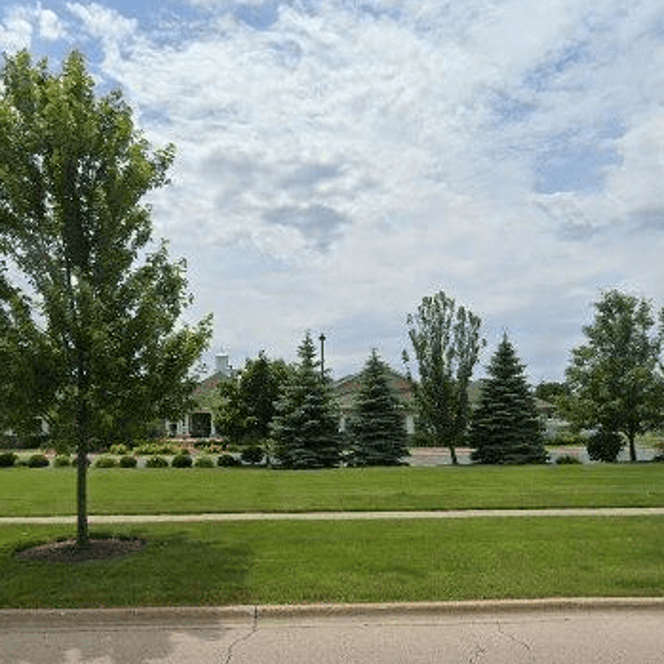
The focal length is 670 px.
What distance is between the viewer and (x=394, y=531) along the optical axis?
11.5 meters

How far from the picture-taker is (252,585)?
799cm

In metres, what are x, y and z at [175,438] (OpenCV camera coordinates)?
(-14.08, 9.79, 59.03)

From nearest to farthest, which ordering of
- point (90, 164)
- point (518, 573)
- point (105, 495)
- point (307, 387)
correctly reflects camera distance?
point (518, 573), point (90, 164), point (105, 495), point (307, 387)

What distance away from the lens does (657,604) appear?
739 centimetres

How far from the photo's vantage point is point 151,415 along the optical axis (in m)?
10.1

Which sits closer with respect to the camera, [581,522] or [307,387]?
[581,522]

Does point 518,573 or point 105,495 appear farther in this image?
point 105,495

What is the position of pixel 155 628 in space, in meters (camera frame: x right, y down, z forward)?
(-1.91, 3.20, 6.79)

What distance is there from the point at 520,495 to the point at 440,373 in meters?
18.7

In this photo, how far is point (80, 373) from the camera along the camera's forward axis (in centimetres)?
978

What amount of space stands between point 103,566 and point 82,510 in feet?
5.07

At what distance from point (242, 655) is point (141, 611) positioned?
179 centimetres

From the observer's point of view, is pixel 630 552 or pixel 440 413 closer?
pixel 630 552

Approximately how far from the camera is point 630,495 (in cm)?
1582

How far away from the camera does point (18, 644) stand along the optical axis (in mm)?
6318

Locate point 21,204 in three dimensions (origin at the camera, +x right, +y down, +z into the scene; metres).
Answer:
(-4.36, -1.73, 9.61)

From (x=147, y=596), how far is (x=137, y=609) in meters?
0.36

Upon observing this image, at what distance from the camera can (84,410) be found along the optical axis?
9.67 m

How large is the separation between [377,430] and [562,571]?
24.3 meters

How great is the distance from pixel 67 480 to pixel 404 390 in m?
32.3

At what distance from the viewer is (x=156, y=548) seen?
1021 cm

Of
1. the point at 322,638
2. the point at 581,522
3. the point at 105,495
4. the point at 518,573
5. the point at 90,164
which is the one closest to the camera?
the point at 322,638
